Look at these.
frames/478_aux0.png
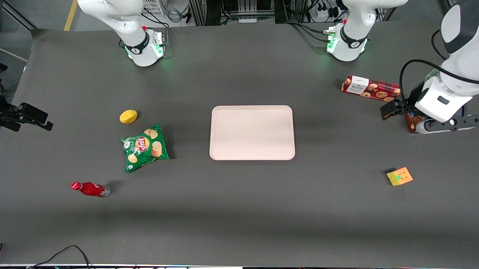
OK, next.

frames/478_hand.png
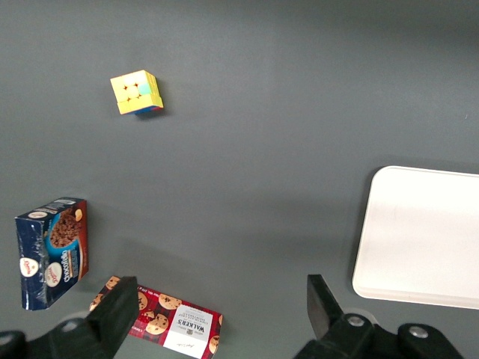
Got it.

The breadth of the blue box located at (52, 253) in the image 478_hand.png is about 126mm.
